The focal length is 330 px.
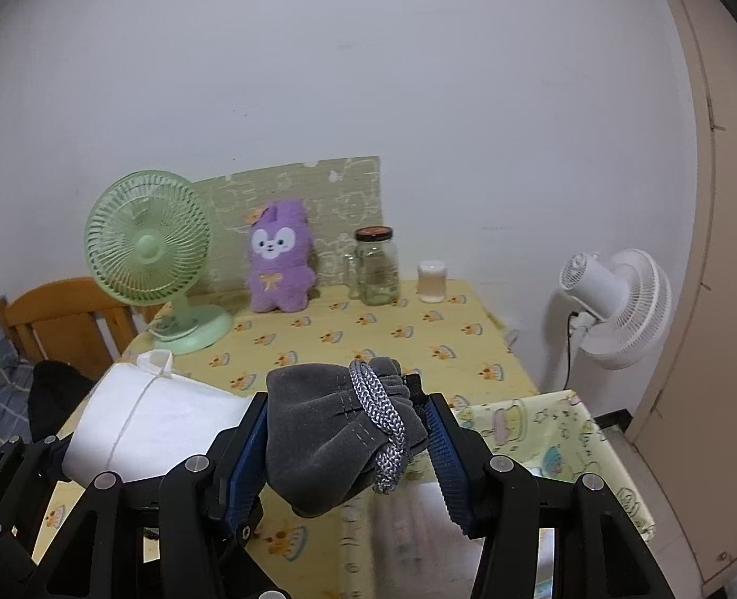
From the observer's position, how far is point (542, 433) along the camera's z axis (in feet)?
0.79

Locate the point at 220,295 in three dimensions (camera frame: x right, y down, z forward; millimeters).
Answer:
(-345, -13, 709)

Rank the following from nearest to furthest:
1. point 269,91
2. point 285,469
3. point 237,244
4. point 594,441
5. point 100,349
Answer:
point 285,469 → point 594,441 → point 269,91 → point 237,244 → point 100,349

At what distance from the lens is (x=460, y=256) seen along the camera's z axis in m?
0.71

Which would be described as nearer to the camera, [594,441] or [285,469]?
[285,469]

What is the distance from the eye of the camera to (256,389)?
1.359ft

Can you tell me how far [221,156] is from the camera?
0.59m

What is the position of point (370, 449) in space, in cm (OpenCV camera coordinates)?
(0.1, 4.4, 8.8)

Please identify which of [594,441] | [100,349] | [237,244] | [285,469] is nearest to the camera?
[285,469]

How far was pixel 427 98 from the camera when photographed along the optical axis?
569 mm

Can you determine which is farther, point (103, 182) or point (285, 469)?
point (103, 182)

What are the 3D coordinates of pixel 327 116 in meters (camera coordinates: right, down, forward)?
(-0.076, -0.369, 0.578)

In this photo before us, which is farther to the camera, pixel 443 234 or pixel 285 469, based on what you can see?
pixel 443 234

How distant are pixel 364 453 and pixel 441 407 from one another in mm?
31

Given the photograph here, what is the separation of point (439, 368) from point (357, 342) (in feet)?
0.46

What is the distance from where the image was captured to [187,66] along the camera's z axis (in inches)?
19.32

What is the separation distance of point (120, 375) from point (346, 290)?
1.942 feet

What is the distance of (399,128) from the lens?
595 mm

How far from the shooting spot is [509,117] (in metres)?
0.58

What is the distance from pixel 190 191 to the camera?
41.4cm

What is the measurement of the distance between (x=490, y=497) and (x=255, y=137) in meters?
0.69

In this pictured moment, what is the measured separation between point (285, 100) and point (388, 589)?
75.2cm
